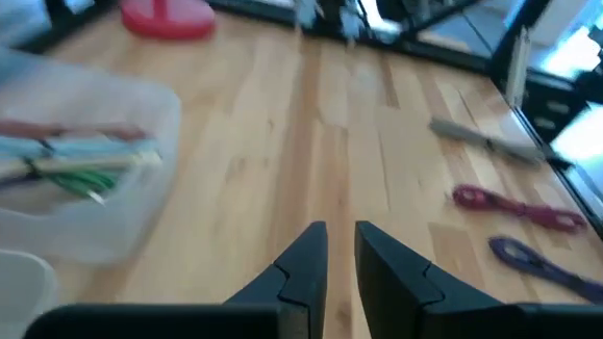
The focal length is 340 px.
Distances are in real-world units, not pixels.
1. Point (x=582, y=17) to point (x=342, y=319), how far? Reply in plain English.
Approximately 465.5 cm.
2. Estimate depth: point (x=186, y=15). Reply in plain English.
Maybe 56.1 cm.
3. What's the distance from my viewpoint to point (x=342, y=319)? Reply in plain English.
Approximately 26.2 cm.
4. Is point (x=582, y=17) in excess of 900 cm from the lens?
no
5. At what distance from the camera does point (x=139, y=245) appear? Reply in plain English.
Roughly 27.6 cm from the viewpoint.
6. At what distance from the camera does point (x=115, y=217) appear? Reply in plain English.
23.3 cm from the camera.
